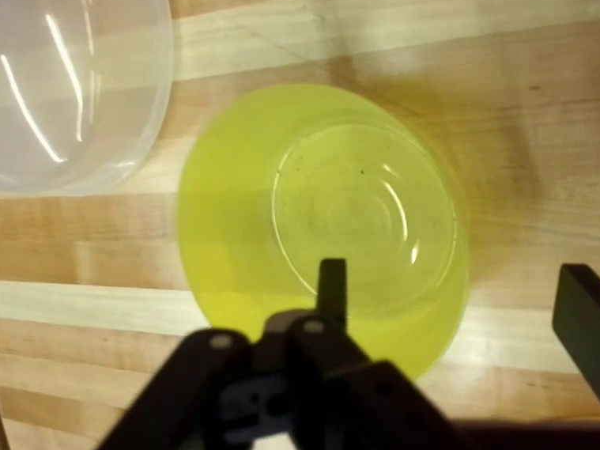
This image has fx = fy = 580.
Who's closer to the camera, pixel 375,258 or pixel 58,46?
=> That would be pixel 375,258.
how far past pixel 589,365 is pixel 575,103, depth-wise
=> by 5.7 cm
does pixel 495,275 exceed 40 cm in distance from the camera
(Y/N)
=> N
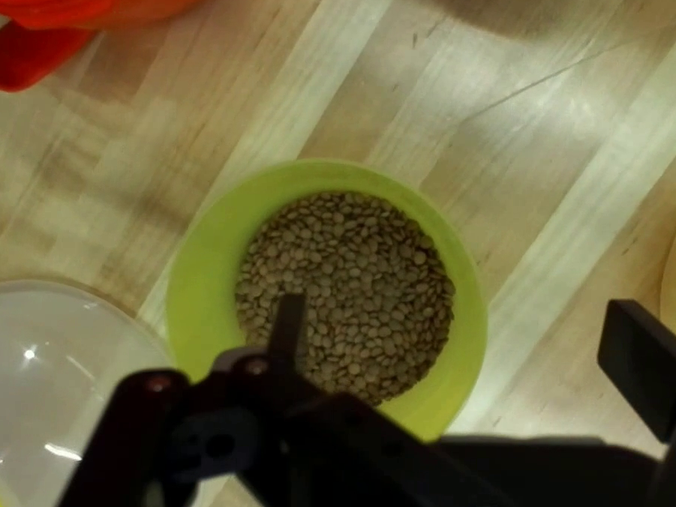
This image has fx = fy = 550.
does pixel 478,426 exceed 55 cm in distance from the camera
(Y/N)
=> N
